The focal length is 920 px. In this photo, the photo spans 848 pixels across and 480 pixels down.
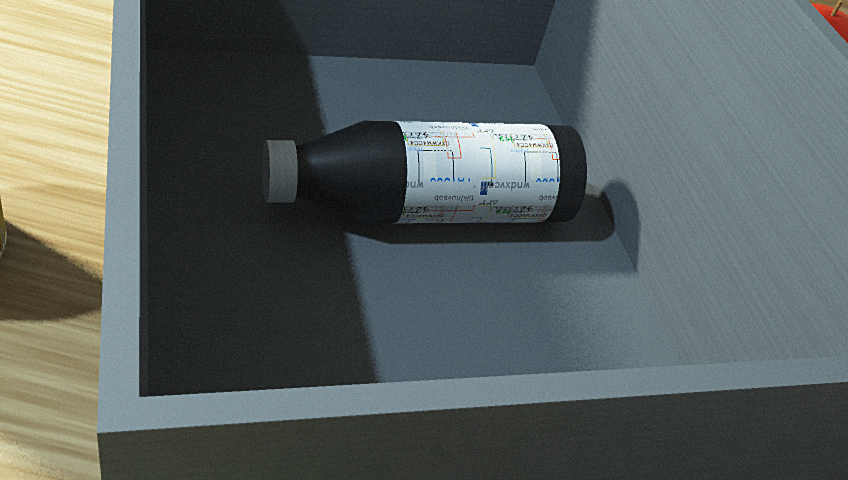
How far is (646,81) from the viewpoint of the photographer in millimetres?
468

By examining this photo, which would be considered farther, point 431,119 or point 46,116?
point 431,119

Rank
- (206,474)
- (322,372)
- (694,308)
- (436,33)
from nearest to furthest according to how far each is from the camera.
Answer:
(206,474) → (322,372) → (694,308) → (436,33)

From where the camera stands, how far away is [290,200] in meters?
0.44

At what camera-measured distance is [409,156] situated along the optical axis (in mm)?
436

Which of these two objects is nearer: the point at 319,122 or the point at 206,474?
the point at 206,474

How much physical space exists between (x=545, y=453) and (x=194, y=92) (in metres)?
0.37

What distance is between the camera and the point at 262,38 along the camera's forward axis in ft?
1.80

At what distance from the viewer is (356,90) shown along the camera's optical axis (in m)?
0.55

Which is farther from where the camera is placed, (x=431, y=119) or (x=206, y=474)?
(x=431, y=119)

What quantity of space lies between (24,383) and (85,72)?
0.21 m

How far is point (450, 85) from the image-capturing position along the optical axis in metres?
0.57

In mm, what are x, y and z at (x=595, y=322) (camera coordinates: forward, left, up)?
(449, -84, -40)

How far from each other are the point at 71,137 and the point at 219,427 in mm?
343

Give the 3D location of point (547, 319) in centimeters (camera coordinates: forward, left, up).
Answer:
(44.4, -6.0, -3.8)

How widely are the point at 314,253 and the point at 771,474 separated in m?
0.25

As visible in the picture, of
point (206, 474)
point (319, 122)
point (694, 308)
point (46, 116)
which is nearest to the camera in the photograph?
point (206, 474)

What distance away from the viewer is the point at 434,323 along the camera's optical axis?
42.8 centimetres

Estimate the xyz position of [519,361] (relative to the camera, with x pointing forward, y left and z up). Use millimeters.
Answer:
(422, -44, -56)

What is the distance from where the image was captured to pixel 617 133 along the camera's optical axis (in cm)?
49.8

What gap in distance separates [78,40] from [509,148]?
26.6 centimetres

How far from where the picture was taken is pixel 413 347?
0.41 meters

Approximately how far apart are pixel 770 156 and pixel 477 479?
22.6 cm
